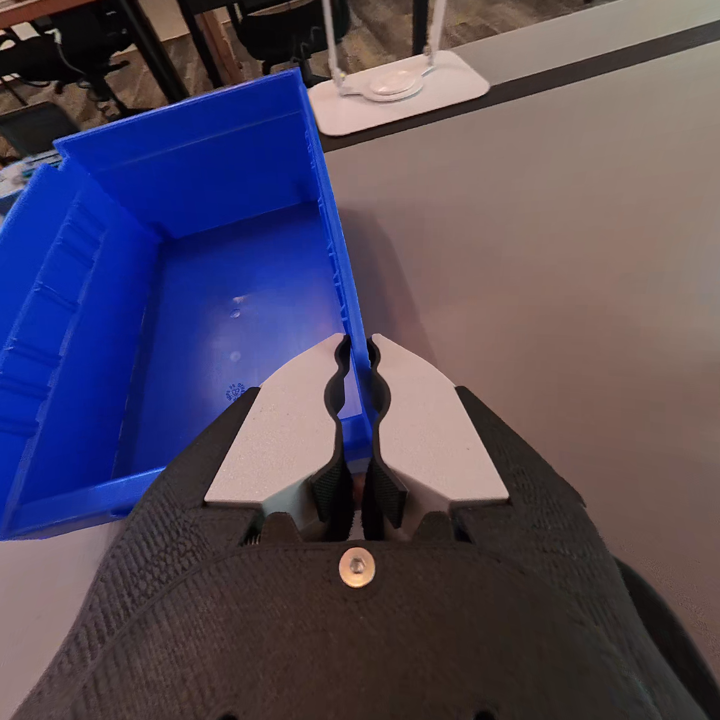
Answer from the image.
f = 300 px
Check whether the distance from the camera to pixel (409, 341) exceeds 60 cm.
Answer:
nope
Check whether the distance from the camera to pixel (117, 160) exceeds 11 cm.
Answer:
yep
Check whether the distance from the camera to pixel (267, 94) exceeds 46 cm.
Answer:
nope
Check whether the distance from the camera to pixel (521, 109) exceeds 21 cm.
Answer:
yep
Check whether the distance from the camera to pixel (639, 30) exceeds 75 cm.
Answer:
nope
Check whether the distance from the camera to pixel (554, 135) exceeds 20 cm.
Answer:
yep
